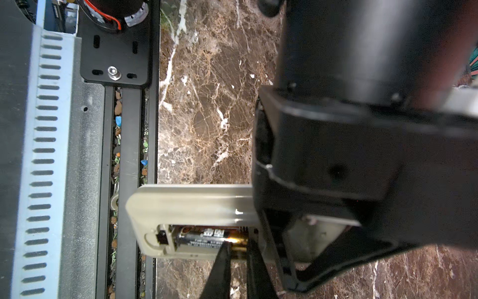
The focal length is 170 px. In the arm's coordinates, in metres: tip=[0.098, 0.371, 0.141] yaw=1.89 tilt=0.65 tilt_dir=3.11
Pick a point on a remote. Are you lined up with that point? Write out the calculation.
Remote: at (191, 202)
Going straight down, the gripper lands at: (235, 250)
Error right in the picture ~ -0.024 m
Error up in the picture ~ 0.026 m
Picture right, in the arm's axes = (cos(yaw), sin(yaw)) = (cos(1.89), sin(1.89)) = (-0.314, 0.949)
Picture up, in the arm's axes = (-sin(yaw), cos(yaw)) = (-0.949, -0.314)
Move = error right * picture right + error up * picture up = -0.024 * (-0.314, 0.949) + 0.026 * (-0.949, -0.314) = (-0.017, -0.031) m
New position = tip + move = (0.098, 0.371) + (-0.017, -0.031) = (0.081, 0.340) m
Length of the move = sqrt((-0.017)**2 + (-0.031)**2) = 0.035 m
Lined up (within 0.02 m)? 0.035 >= 0.02, so no
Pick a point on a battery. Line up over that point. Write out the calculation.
Battery: at (204, 237)
Going straight down, the gripper lands at: (235, 250)
Error right in the picture ~ -0.017 m
Error up in the picture ~ 0.006 m
Picture right, in the arm's axes = (cos(yaw), sin(yaw)) = (cos(1.89), sin(1.89)) = (-0.314, 0.949)
Picture up, in the arm's axes = (-sin(yaw), cos(yaw)) = (-0.949, -0.314)
Move = error right * picture right + error up * picture up = -0.017 * (-0.314, 0.949) + 0.006 * (-0.949, -0.314) = (0.000, -0.018) m
New position = tip + move = (0.098, 0.371) + (0.000, -0.018) = (0.098, 0.353) m
Length of the move = sqrt(0.000**2 + (-0.018)**2) = 0.018 m
Lined up before the move (within 0.02 m)? 0.018 < 0.02, so yes
